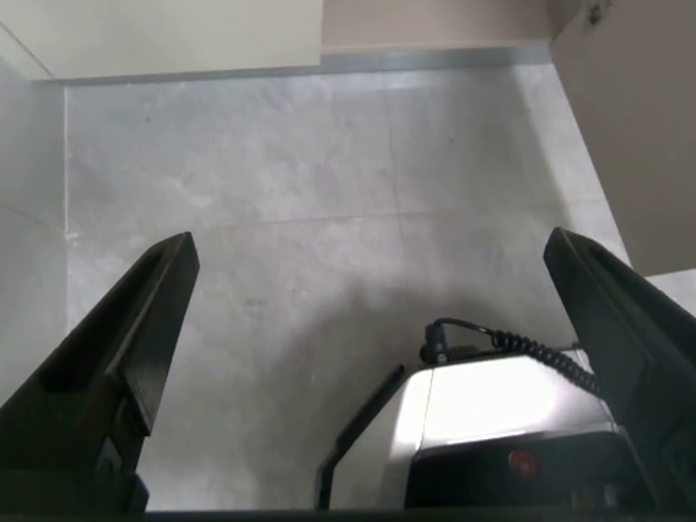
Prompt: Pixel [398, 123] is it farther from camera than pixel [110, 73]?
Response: yes

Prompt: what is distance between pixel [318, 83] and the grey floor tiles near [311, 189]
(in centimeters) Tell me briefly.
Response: roughly 20.4 centimetres

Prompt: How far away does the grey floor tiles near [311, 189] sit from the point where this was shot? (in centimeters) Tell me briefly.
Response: Approximately 83.6 centimetres.

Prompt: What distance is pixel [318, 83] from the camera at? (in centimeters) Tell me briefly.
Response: It's 86.8 centimetres away.

